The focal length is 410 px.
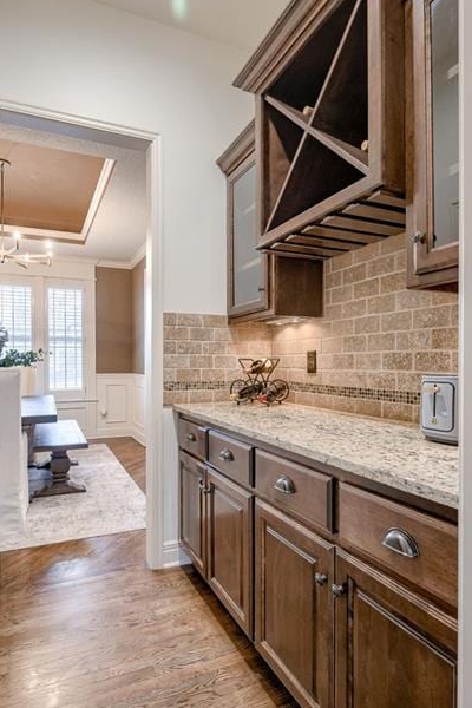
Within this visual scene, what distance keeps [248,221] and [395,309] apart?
1.03 m

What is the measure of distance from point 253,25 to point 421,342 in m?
2.23

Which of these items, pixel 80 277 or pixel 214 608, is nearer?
pixel 214 608

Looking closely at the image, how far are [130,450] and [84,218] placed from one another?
3095 millimetres

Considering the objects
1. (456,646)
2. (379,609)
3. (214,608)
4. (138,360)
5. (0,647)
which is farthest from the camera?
(138,360)

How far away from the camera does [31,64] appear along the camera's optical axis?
2147mm

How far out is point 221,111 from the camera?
8.72 ft

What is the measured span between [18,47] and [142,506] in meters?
3.13

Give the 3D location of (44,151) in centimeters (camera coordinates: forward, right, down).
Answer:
(349, -167, -175)

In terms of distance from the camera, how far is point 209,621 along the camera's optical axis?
1860 millimetres

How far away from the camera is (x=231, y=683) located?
1487 millimetres

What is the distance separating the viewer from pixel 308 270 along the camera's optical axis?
2247 millimetres

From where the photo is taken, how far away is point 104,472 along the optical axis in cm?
431

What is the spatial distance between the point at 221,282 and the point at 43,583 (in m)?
2.02

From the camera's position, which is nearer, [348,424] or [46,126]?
[348,424]

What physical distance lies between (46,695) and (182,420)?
1.31 meters

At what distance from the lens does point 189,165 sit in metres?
2.54

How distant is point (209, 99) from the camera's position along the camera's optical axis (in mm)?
2625

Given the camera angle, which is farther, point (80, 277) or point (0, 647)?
point (80, 277)

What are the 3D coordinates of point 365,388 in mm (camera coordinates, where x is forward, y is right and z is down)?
(1939, 594, 165)

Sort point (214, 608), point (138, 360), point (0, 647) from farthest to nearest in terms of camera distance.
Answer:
point (138, 360) → point (214, 608) → point (0, 647)

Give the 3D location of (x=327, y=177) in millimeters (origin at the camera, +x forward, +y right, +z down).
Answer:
(1913, 408, -796)

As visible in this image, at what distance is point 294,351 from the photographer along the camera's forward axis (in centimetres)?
250
